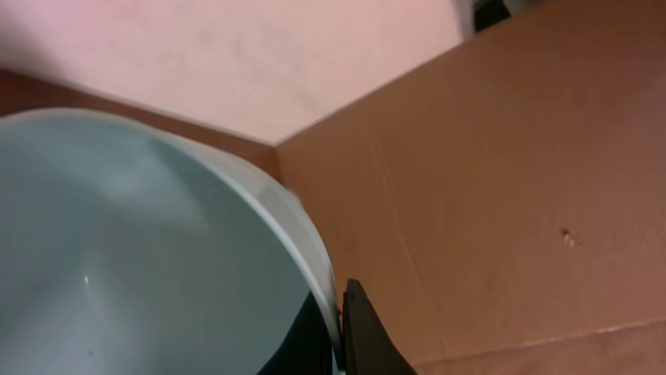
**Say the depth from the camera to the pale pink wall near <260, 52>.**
I'd estimate 38.0 cm.

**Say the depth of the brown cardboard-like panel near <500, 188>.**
I'd estimate 45.4 cm.

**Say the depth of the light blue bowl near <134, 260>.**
I'd estimate 13.7 cm.

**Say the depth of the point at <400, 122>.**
I'd estimate 52.0 cm.

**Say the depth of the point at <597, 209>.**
I'd estimate 40.8 cm.

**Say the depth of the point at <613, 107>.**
I'd estimate 41.3 cm.

